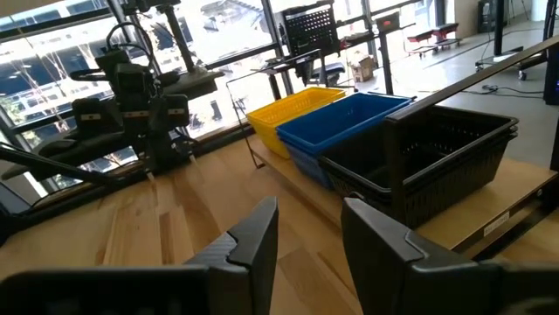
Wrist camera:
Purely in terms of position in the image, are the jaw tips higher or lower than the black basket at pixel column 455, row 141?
lower

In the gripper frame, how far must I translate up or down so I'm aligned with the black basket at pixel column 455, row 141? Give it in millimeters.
37 mm down

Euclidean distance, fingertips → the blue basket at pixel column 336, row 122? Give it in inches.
14.0 in

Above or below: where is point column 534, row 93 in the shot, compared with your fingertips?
above

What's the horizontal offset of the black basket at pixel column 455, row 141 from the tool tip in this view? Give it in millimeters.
179 mm right

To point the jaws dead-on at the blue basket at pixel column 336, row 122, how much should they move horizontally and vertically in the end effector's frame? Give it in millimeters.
70 mm right, 48 mm down

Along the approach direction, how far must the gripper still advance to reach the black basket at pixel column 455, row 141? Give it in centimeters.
20.5 cm

